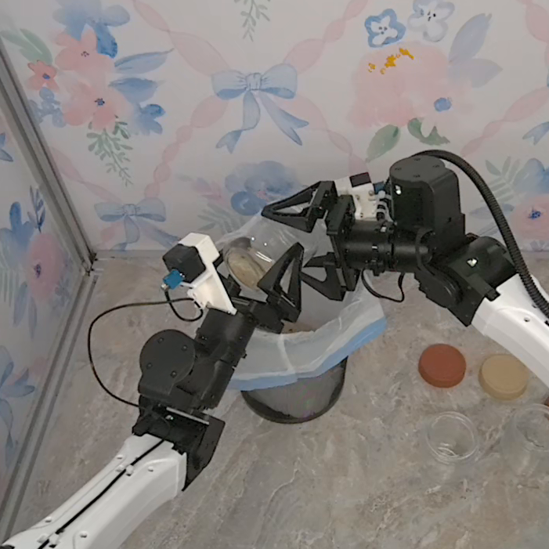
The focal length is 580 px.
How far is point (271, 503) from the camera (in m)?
0.901
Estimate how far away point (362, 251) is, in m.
0.652
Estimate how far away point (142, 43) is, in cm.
92.4
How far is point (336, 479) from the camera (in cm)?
92.7
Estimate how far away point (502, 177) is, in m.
1.129
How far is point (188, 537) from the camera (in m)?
0.870
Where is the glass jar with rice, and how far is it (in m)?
(447, 435), 0.959 m
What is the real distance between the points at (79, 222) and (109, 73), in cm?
34.9
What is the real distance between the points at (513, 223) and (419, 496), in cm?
60.8
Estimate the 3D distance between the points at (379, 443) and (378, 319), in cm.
24.0
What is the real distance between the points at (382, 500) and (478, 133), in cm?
65.9
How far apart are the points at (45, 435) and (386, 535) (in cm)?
59.5
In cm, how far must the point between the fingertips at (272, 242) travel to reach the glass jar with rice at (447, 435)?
46.6
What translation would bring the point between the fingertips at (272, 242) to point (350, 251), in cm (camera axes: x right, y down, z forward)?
9.2, 1.6, -4.0
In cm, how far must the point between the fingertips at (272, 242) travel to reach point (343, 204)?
10.2
